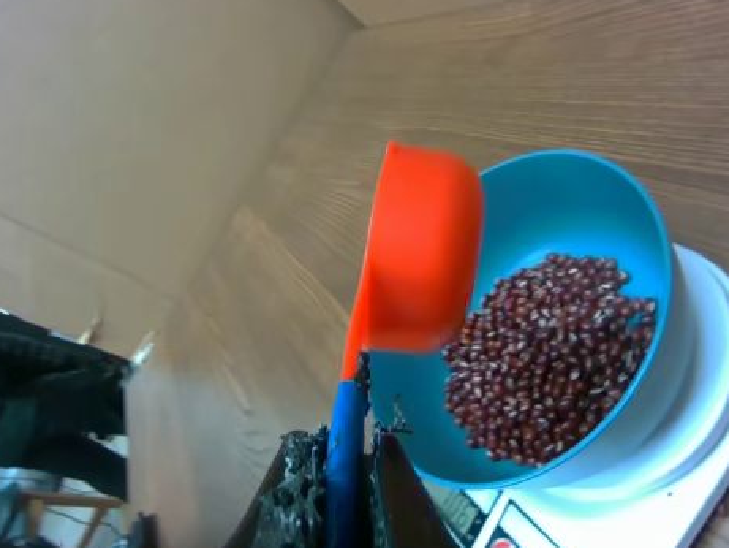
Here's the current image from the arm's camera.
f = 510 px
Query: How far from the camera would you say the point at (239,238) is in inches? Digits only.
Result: 34.8
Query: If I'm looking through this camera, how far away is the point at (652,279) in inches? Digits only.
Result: 9.8
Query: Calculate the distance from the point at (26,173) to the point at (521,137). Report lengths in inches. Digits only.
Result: 30.6
